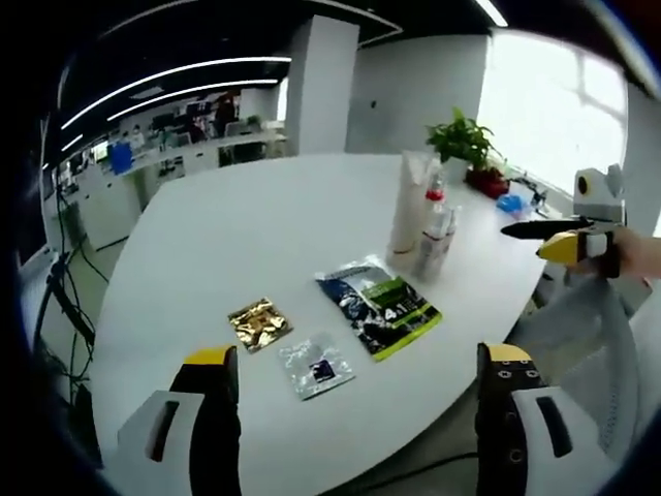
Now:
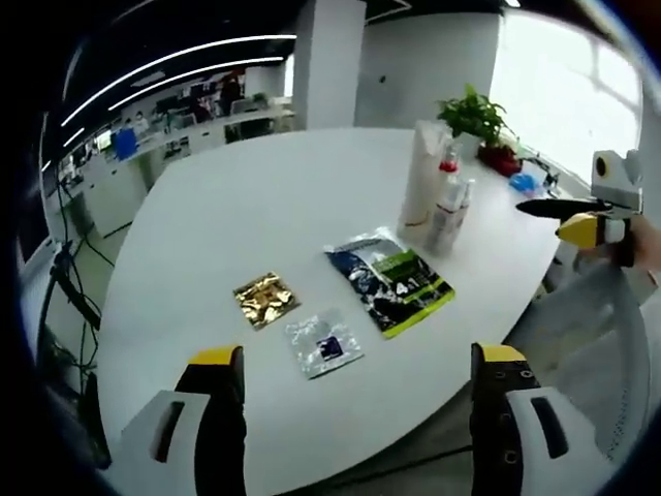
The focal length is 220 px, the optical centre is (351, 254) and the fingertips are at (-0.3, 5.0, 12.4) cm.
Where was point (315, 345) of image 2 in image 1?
[308, 368]
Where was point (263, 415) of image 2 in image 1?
[258, 435]
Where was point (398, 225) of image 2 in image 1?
[386, 253]
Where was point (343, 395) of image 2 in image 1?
[336, 414]
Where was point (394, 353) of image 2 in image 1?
[384, 375]
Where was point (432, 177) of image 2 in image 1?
[418, 206]
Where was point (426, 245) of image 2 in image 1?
[413, 272]
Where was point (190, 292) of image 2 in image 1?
[185, 314]
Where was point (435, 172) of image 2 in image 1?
[421, 201]
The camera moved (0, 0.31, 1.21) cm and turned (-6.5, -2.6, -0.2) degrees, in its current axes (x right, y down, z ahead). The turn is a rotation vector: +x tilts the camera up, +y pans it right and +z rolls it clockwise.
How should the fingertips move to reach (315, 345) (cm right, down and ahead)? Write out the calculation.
Match in image 1: (308, 368)
Lens distortion: too large to triangulate
Depth by eye ≈ 20.5 cm
Right of the camera ≈ -3.6 cm
Down from the camera ≈ 9.1 cm
From the fingertips = (right, down, depth) - fingertips = (-3.6, 9.1, 20.5) - (-0.3, 5.0, 12.4) = (-3.3, 4.1, 8.1) cm
If I closed now, would that point be between the fingertips? no
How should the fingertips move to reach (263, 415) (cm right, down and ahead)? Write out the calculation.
Match in image 1: (258, 435)
Lens distortion: too large to triangulate
Depth by eye ≈ 14.4 cm
Right of the camera ≈ -7.8 cm
Down from the camera ≈ 14.3 cm
From the fingertips = (right, down, depth) - fingertips = (-7.8, 14.3, 14.4) - (-0.3, 5.0, 12.4) = (-7.5, 9.3, 2.0) cm
If I closed now, would that point be between the fingertips? no
